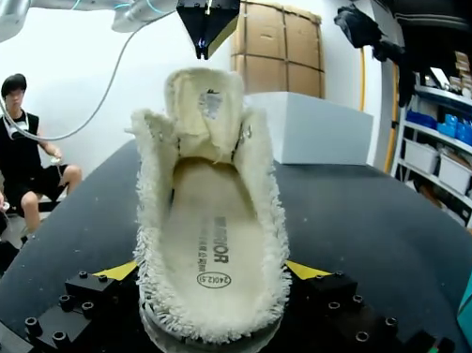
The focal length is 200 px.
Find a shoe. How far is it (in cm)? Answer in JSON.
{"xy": [213, 250], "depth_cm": 11.7}
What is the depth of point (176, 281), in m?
0.091
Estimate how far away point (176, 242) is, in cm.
12.2
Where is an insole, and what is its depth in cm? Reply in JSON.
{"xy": [210, 231], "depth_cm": 13.3}
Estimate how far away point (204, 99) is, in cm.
14.8
